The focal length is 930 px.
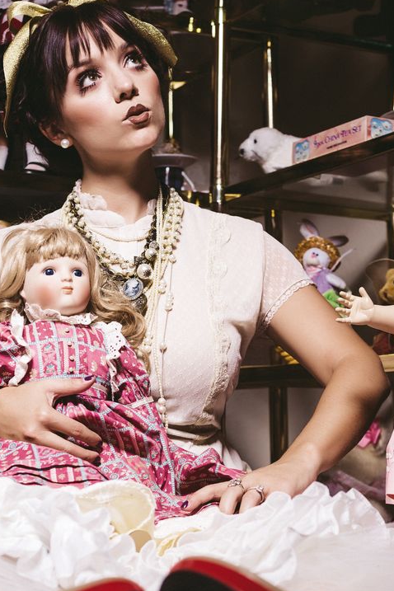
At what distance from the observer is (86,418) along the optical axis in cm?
124

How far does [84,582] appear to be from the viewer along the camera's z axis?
87 cm

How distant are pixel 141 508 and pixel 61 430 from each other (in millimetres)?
179

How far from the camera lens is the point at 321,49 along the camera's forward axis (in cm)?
244

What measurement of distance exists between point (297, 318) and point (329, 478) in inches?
26.5

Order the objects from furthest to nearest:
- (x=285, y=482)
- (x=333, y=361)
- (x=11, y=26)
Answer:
(x=11, y=26) → (x=333, y=361) → (x=285, y=482)

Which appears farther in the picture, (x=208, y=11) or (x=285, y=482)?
(x=208, y=11)

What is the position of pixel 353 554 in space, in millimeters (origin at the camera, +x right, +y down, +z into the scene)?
(168, 278, 986)

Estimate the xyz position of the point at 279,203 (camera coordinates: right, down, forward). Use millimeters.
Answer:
(185, -207, 2113)

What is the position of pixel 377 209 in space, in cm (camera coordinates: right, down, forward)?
(42, -20, 218)

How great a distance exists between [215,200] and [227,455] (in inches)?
28.1

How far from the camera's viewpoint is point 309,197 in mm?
2076

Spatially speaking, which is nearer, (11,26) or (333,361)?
(333,361)

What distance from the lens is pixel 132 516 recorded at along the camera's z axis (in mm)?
1073

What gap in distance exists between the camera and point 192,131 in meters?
2.54

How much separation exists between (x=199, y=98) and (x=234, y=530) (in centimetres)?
174

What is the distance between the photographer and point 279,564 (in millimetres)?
924

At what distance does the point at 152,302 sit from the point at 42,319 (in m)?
0.24

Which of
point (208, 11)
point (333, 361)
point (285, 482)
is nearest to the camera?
point (285, 482)

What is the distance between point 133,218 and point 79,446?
504 millimetres

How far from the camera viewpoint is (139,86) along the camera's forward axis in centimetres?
150

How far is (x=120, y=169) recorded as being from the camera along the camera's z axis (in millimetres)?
1579

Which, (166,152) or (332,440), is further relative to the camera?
(166,152)
